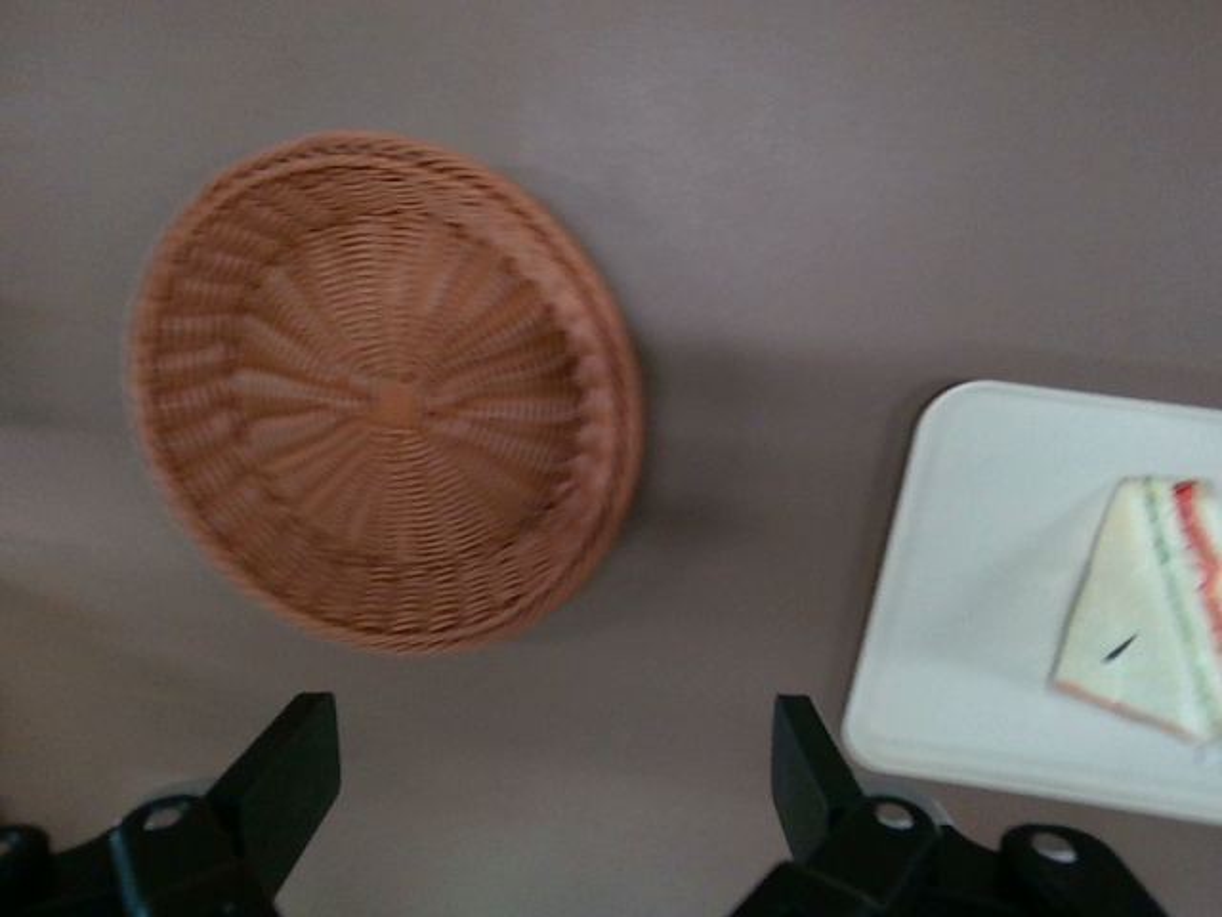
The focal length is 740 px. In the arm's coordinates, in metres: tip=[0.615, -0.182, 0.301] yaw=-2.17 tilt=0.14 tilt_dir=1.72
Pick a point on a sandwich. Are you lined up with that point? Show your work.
Sandwich: at (1146, 612)
Going straight down, the gripper lands at: (637, 447)
Offset right in the picture: about 0.279 m
Offset up in the picture: about -0.090 m
Picture right, in the arm's axes = (cos(yaw), sin(yaw)) = (cos(-2.17), sin(-2.17)) = (-0.564, -0.826)
Picture up, in the arm's axes = (-sin(yaw), cos(yaw)) = (0.826, -0.564)
Move = offset right * picture right + offset up * picture up = 0.279 * (-0.564, -0.826) + (-0.090) * (0.826, -0.564) = (-0.232, -0.180) m
Target = tip + move = (0.615, -0.182) + (-0.232, -0.180) = (0.383, -0.362) m
Distance to move = sqrt((-0.232)^2 + (-0.180)^2) = 0.294 m
Lined up (within 0.02 m)? 0.294 >= 0.02, so no
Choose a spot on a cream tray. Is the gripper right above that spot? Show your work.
Cream tray: at (974, 574)
Going straight down, the gripper lands at: (637, 447)
Offset right in the picture: about 0.204 m
Offset up in the picture: about -0.090 m
Picture right, in the arm's axes = (cos(yaw), sin(yaw)) = (cos(-2.17), sin(-2.17)) = (-0.564, -0.826)
Picture up, in the arm's axes = (-sin(yaw), cos(yaw)) = (0.826, -0.564)
Move = offset right * picture right + offset up * picture up = 0.204 * (-0.564, -0.826) + (-0.090) * (0.826, -0.564) = (-0.189, -0.118) m
Target = tip + move = (0.615, -0.182) + (-0.189, -0.118) = (0.426, -0.300) m
Distance to move = sqrt((-0.189)^2 + (-0.118)^2) = 0.223 m
Lined up (within 0.02 m)? 0.223 >= 0.02, so no
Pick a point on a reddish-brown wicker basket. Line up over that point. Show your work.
Reddish-brown wicker basket: at (382, 383)
Going straight down, the gripper lands at: (637, 447)
Offset right in the picture: about -0.157 m
Offset up in the picture: about 0.027 m
Picture right, in the arm's axes = (cos(yaw), sin(yaw)) = (cos(-2.17), sin(-2.17)) = (-0.564, -0.826)
Picture up, in the arm's axes = (-sin(yaw), cos(yaw)) = (0.826, -0.564)
Move = offset right * picture right + offset up * picture up = -0.157 * (-0.564, -0.826) + 0.027 * (0.826, -0.564) = (0.111, 0.114) m
Target = tip + move = (0.615, -0.182) + (0.111, 0.114) = (0.726, -0.068) m
Distance to move = sqrt(0.111^2 + 0.114^2) = 0.159 m
Already lined up (within 0.02 m)? 0.159 >= 0.02, so no
